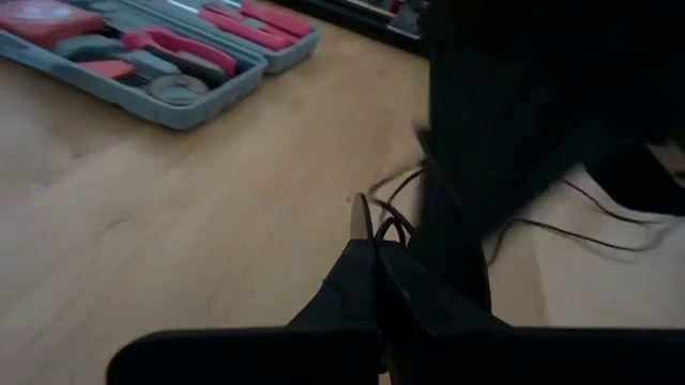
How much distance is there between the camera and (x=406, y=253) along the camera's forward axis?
93mm

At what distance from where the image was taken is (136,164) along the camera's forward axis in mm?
220

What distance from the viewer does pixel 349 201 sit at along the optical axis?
247 millimetres

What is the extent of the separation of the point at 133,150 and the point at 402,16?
466mm

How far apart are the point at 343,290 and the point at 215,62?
0.969ft

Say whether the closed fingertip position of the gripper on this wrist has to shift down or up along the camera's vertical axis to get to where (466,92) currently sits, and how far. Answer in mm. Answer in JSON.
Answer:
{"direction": "up", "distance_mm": 48}

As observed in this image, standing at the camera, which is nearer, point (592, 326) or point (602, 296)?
point (592, 326)

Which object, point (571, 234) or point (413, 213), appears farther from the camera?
point (571, 234)

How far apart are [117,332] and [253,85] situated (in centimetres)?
21.9

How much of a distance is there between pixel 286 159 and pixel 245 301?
11.9cm

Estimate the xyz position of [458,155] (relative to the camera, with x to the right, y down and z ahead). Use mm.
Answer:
(31, -11, 94)

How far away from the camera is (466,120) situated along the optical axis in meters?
0.094

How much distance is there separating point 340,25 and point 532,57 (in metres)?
0.486

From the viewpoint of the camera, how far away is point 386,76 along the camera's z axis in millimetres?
423

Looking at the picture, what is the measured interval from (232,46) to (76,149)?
0.165 metres

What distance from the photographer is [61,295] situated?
0.503ft

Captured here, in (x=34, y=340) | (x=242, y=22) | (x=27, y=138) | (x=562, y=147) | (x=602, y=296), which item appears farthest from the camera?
(x=242, y=22)

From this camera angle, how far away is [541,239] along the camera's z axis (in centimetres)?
27.5

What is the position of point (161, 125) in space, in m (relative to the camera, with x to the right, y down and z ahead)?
(-0.134, -0.051, 0.252)

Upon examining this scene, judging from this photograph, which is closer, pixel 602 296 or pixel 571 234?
pixel 602 296

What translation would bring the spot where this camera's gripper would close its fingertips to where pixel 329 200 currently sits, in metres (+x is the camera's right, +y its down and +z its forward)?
(-0.021, -0.015, 0.133)

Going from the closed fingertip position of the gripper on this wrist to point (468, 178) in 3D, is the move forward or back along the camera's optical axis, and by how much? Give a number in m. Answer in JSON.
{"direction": "back", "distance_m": 0.020}

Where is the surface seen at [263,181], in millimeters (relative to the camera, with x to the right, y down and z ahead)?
(-56, -10, 239)

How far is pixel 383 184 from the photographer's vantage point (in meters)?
0.271

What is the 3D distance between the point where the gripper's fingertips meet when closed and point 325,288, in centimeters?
3.9

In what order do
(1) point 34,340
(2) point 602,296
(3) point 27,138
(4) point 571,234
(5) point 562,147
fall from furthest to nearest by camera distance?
(4) point 571,234 → (2) point 602,296 → (3) point 27,138 → (1) point 34,340 → (5) point 562,147

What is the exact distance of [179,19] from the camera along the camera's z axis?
33.7 centimetres
